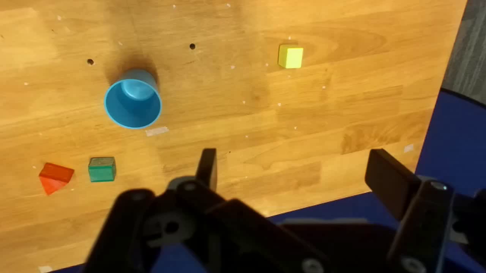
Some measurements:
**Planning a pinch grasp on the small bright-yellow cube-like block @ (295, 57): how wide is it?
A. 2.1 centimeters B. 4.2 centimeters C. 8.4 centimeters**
B

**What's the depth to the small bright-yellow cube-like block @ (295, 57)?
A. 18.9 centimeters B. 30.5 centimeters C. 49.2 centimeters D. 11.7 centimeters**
C

